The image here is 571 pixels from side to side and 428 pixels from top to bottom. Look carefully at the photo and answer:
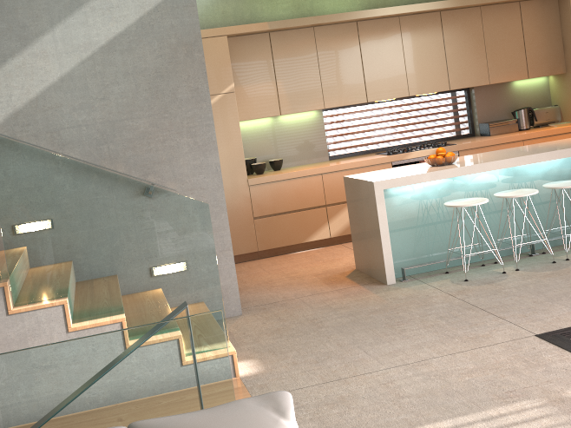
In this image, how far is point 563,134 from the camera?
30.4 ft

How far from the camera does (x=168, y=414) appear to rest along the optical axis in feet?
9.14

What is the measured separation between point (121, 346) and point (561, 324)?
11.1ft

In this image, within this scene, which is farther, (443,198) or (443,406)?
(443,198)

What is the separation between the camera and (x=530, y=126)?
9.61 m

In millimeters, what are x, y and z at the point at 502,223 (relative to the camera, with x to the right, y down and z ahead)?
(1972, 81, 7089)

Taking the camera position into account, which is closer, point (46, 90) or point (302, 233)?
point (46, 90)

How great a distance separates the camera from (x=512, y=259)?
22.9ft

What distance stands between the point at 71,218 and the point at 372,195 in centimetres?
285

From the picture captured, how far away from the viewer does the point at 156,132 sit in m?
6.06

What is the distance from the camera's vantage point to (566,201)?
23.7 ft

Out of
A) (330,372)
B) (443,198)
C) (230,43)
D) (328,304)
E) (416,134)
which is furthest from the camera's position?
(416,134)

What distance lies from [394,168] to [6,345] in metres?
4.04

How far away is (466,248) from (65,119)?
3684 millimetres

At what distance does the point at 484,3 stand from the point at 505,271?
372 cm

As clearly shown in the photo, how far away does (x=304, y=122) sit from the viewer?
9097mm

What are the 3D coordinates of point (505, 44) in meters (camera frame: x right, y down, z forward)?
(2.66, -2.04, 9.21)

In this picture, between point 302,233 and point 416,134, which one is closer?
point 302,233

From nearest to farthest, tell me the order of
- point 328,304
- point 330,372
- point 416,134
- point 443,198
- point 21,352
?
point 21,352 → point 330,372 → point 328,304 → point 443,198 → point 416,134

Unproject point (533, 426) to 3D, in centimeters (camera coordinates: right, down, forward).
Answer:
(117, 100, 376)

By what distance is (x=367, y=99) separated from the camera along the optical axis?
8858 mm

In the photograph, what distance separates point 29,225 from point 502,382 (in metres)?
2.88

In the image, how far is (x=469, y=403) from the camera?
13.5 feet
